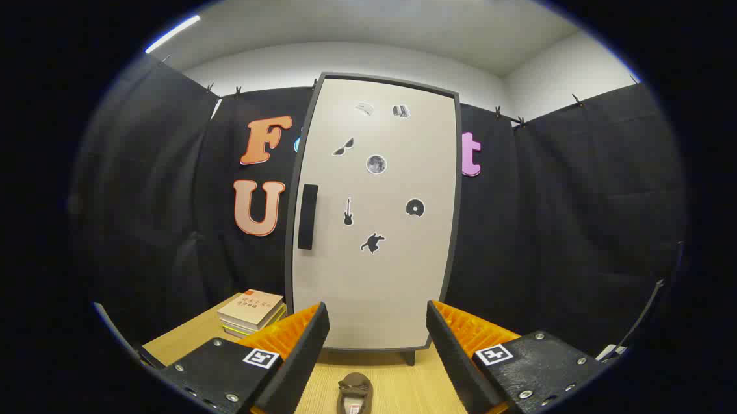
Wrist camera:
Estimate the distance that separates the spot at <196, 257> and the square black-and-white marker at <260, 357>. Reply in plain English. Just about 1205 mm.
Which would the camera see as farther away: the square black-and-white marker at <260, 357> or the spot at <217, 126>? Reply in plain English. The more distant is the spot at <217, 126>.
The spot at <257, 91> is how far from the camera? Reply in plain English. 967 mm, roughly.
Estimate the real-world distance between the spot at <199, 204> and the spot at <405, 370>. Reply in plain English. About 1229 mm.
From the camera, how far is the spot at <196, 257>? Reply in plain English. Approximately 843 mm.
